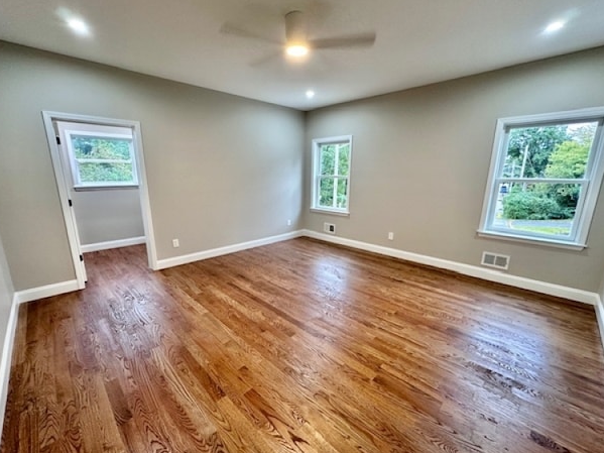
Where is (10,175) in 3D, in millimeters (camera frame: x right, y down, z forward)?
(-2998, -528, 2607)

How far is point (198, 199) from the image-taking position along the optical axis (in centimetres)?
413

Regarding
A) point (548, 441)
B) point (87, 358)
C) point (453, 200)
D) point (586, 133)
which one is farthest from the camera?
point (453, 200)

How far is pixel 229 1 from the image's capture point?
196 cm

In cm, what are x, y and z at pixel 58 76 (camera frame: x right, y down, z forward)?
(-261, -161, 276)

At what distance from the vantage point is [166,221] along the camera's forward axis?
12.6ft

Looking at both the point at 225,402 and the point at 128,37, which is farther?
the point at 128,37

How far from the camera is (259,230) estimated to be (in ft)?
16.7

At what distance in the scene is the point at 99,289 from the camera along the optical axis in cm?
316

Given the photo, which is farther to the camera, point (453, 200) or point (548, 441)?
point (453, 200)

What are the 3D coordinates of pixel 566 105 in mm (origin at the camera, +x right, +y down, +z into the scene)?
(2799, -1282, 2916)

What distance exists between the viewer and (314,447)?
1.35m

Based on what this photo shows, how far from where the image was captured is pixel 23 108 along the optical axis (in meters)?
2.61

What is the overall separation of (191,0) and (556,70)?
3664mm

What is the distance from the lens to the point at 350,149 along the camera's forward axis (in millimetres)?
4834

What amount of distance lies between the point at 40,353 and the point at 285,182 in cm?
427

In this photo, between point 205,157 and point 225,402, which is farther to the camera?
point 205,157

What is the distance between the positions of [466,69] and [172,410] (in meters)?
4.42

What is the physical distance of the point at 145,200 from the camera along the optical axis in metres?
3.59

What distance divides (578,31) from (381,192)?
2625 mm

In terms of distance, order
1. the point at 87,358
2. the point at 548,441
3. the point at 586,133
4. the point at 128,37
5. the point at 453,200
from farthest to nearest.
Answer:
the point at 453,200 → the point at 586,133 → the point at 128,37 → the point at 87,358 → the point at 548,441

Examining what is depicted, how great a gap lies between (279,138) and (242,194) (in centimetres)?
135

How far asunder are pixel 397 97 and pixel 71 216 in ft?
15.6
